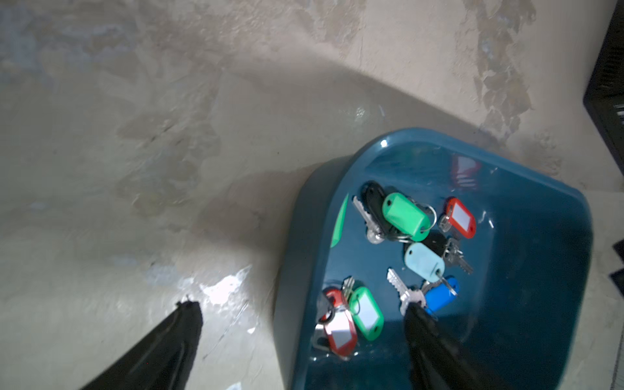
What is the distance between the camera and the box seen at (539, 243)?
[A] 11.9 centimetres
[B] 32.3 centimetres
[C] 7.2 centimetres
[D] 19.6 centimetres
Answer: [D] 19.6 centimetres
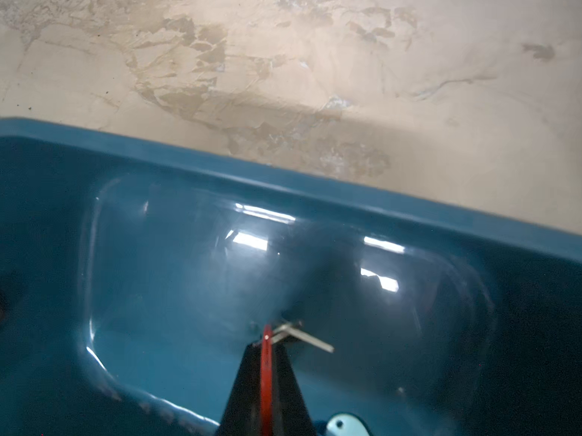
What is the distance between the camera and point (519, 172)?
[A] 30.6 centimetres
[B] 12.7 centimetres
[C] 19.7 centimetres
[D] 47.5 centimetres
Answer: [C] 19.7 centimetres
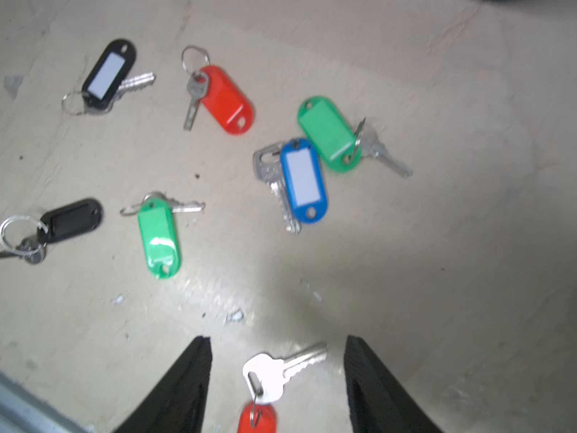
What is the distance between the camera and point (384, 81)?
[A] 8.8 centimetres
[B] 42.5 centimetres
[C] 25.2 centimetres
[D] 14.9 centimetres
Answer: [D] 14.9 centimetres
